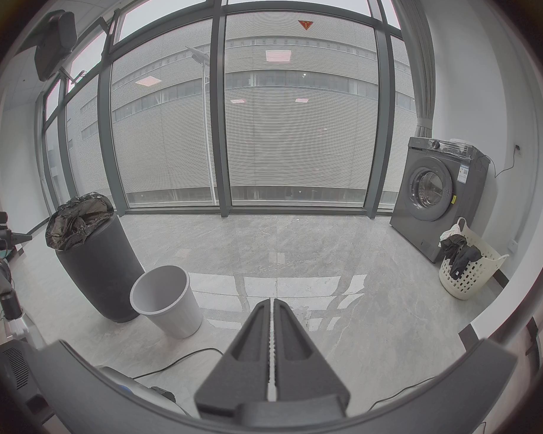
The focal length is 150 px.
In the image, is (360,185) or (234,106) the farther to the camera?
(360,185)

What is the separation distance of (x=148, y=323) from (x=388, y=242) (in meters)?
1.607

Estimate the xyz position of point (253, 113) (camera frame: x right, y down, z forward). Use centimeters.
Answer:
(-14.9, -88.3, 116.1)

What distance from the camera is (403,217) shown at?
3.518 feet

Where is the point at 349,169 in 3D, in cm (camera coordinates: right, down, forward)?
(76.2, -46.0, 136.0)

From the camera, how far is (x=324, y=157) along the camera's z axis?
1.315 meters

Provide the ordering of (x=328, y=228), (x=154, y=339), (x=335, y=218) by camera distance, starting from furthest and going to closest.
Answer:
(x=335, y=218) → (x=328, y=228) → (x=154, y=339)

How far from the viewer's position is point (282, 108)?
1.136m

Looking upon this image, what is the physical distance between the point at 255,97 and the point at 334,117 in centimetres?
69.8

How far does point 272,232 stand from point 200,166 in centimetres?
92.7

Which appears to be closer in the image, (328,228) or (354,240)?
(354,240)

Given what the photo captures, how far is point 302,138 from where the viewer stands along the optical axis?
4.093 feet

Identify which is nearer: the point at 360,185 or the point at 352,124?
the point at 352,124

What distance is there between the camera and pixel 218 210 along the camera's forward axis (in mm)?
1494

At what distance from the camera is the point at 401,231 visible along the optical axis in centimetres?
109.8

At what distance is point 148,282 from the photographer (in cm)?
47.0

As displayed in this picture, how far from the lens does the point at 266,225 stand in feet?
4.223

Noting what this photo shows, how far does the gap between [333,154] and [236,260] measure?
121.8cm

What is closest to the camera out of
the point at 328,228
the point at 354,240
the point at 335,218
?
the point at 354,240

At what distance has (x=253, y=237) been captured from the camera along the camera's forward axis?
3.685 feet

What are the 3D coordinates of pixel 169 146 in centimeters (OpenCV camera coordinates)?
(-99.5, -69.5, 125.1)

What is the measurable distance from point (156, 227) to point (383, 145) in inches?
88.14

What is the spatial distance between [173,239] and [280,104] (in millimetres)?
1416
